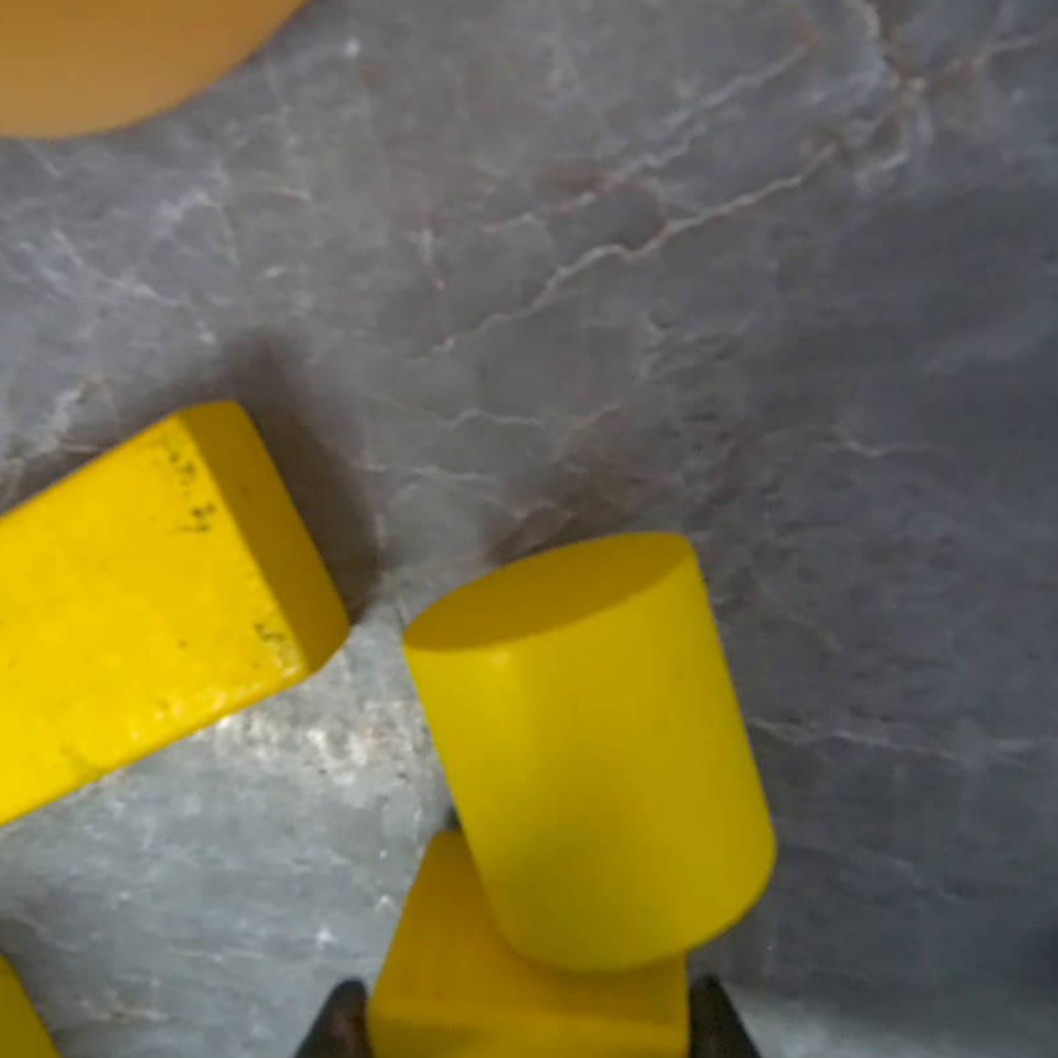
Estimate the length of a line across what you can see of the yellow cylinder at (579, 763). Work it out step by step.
True size ≈ 2.7 cm
Edge pixels: (455, 802), (739, 714)
Size in the image = √((739 - 455)² + (802 - 714)²) = 297 px
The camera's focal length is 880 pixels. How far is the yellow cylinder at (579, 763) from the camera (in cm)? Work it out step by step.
Depth = focal length · true size / size in the image = 880 · 2.7 / 297 = 8.0 cm
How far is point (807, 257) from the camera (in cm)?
9.1
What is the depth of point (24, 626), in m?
0.10
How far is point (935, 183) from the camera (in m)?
0.09
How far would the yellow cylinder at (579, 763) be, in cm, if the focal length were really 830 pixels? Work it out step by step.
Depth = focal length · true size / size in the image = 830 · 2.7 / 297 = 7.5 cm
